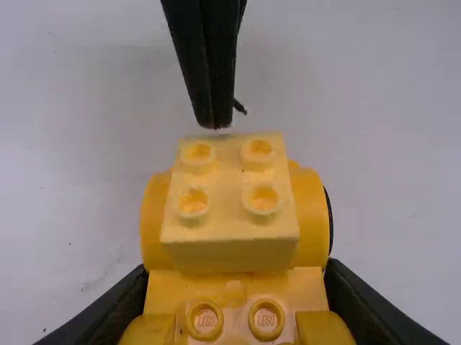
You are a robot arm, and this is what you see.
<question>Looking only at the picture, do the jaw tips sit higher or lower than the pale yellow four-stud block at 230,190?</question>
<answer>Lower.</answer>
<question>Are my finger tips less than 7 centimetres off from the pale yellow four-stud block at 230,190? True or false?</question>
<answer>True.</answer>
